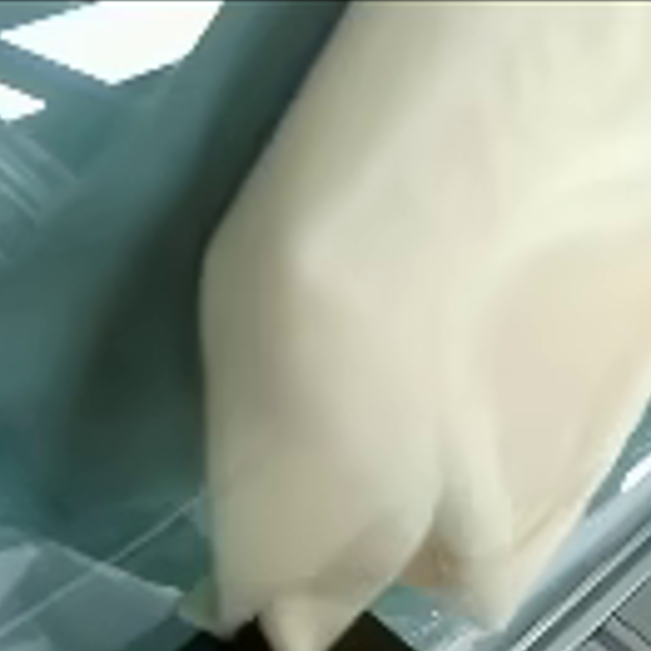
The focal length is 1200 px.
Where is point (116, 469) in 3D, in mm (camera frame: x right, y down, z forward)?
(-26, 18, 149)

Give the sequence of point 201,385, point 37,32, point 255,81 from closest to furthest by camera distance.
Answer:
point 37,32 → point 255,81 → point 201,385

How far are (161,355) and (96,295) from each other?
0.67 inches

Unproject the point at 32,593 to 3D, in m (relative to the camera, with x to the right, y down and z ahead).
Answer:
(-0.038, 0.035, 0.152)

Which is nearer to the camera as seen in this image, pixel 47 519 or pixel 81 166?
pixel 81 166

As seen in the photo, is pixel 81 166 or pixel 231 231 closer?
pixel 81 166

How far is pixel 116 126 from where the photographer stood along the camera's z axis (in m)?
0.114

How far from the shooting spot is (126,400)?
142mm

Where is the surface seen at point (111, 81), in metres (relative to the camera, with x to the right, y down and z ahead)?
(-0.019, -0.022, 0.111)

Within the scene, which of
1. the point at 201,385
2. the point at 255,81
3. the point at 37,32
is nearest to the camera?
the point at 37,32

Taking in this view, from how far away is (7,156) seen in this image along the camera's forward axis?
107 mm

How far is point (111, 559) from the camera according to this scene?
0.161 metres

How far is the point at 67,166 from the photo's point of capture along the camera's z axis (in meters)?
0.113

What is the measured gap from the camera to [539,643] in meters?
0.391

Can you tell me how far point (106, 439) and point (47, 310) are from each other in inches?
1.02

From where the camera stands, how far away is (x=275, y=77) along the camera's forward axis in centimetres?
12.7

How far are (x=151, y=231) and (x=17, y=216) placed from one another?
0.71 inches

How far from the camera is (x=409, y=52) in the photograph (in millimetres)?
132

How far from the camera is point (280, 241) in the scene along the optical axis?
0.135m

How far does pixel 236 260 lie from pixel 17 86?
0.040 metres

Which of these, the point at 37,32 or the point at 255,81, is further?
the point at 255,81

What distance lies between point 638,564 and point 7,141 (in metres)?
0.361
